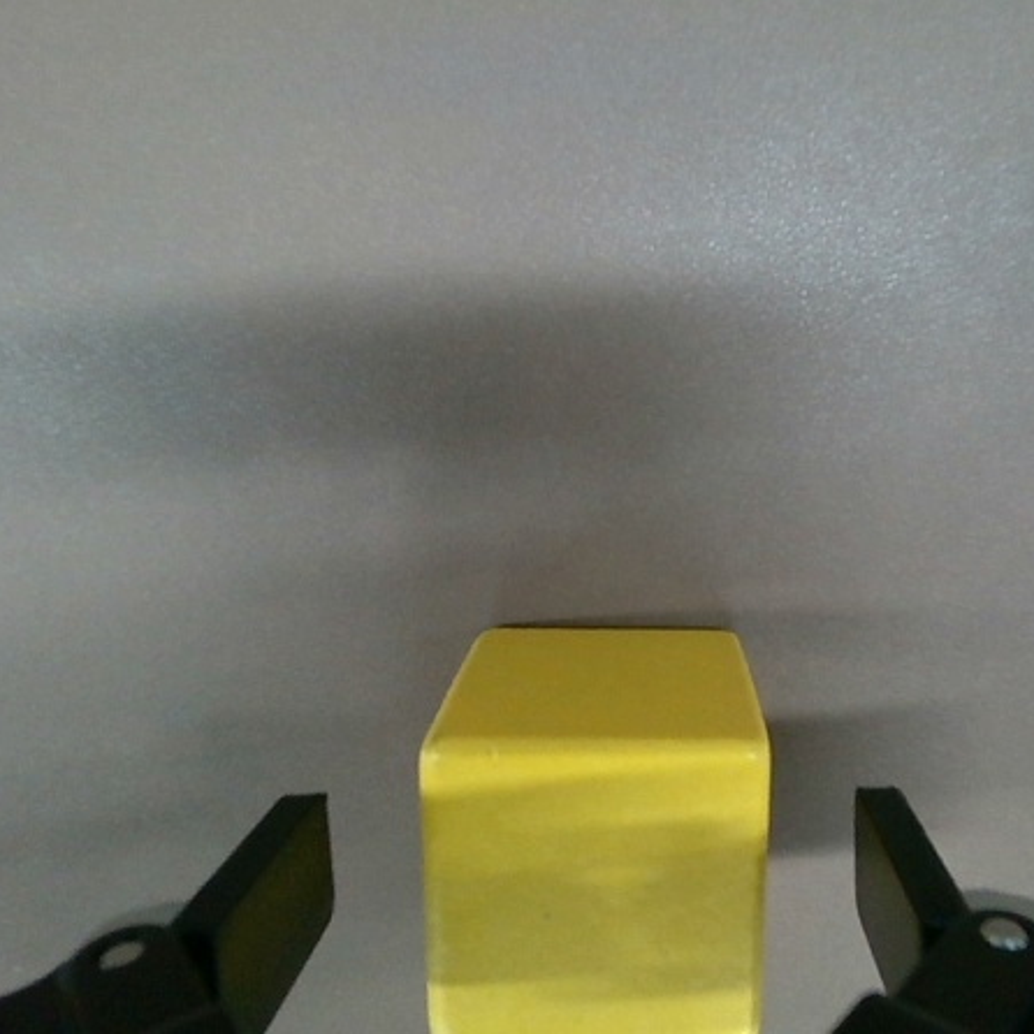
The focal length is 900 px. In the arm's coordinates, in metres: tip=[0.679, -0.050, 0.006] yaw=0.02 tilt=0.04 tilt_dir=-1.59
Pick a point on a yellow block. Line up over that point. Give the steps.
Yellow block: pixel (592, 756)
Going straight down, the gripper lands at: (593, 807)
Offset right in the image ≈ 0.003 m
Offset up in the image ≈ 0.027 m
Image right, in the arm's axes = (cos(yaw), sin(yaw)) = (cos(0.02), sin(0.02)) = (1.000, 0.020)
Image up, in the arm's axes = (-sin(yaw), cos(yaw)) = (-0.020, 1.000)
Move = offset right · image right + offset up · image up = 0.003 · (1.000, 0.020) + 0.027 · (-0.020, 1.000) = (0.002, 0.027) m
New position = tip + move = (0.679, -0.050) + (0.002, 0.027) = (0.681, -0.023) m
Distance to move = √(0.002² + 0.027²) = 0.027 m
Lined up before moving (within 0.02 m)? 0.027 ≥ 0.02, so no
